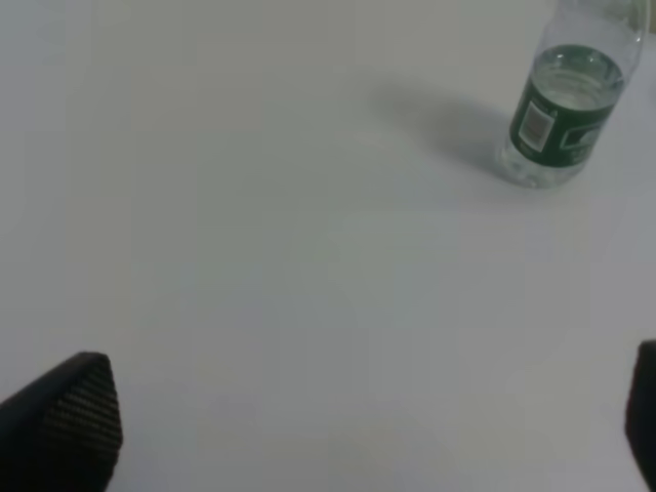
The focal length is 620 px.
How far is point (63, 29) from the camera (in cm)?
53.3
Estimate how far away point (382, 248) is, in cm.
38.9
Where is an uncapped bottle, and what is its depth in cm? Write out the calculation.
Pixel: (559, 114)
Endpoints: (529, 71), (616, 104)
Size in the image = sqrt((616 - 529)^2 + (104 - 71)^2) = 93 px
True size: about 5.2 cm
Distance from the camera = focal length * true size / size in the image = 620 * 5.2 / 93 = 34.7 cm
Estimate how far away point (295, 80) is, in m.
0.492
